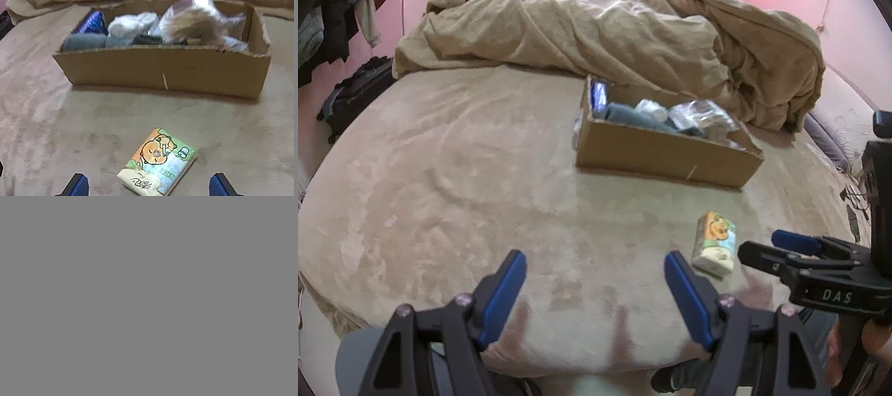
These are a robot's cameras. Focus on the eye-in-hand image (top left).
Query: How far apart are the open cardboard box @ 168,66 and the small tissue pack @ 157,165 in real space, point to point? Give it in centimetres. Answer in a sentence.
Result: The straight-line distance between the open cardboard box @ 168,66 and the small tissue pack @ 157,165 is 10.1 cm.
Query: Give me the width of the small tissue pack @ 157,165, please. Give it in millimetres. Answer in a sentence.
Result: The small tissue pack @ 157,165 is roughly 48 mm across.
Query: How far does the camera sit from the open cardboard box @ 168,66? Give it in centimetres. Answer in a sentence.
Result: In camera coordinates, the open cardboard box @ 168,66 has a depth of 19.9 cm.
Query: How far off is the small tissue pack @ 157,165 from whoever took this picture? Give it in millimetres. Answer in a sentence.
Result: The small tissue pack @ 157,165 lies at roughly 173 mm from the camera.
